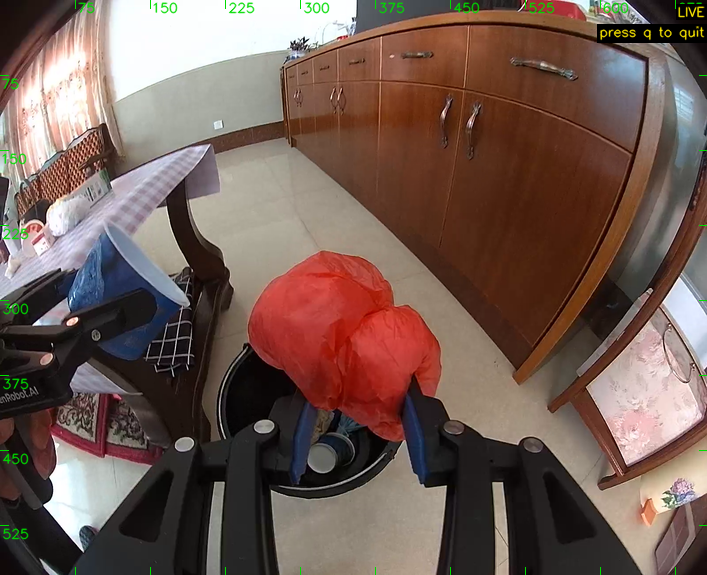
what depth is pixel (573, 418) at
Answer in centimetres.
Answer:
48 cm
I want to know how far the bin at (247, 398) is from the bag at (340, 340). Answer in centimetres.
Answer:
34 cm
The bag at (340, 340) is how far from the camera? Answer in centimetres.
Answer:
9 cm
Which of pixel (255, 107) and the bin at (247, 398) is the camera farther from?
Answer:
pixel (255, 107)
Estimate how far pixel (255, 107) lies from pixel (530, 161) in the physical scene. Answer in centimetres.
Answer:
266 cm
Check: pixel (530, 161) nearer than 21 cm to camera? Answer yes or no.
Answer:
no
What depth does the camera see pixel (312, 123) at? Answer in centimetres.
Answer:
135 cm
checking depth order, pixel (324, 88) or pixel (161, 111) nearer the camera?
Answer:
pixel (324, 88)
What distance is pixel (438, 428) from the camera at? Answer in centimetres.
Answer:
8 cm
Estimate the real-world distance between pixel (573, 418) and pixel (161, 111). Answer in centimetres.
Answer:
338 cm
